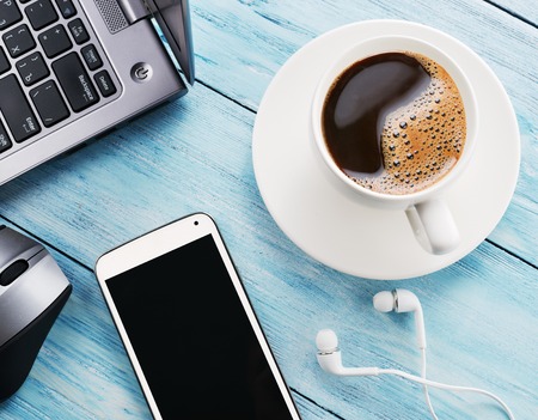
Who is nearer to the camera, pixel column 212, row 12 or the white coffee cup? the white coffee cup
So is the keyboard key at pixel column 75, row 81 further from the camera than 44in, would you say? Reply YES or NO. NO
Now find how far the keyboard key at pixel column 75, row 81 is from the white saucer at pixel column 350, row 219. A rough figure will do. 7in
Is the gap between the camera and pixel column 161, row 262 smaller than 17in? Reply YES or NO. NO
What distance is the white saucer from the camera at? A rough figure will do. 22in
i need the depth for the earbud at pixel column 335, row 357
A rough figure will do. 23in
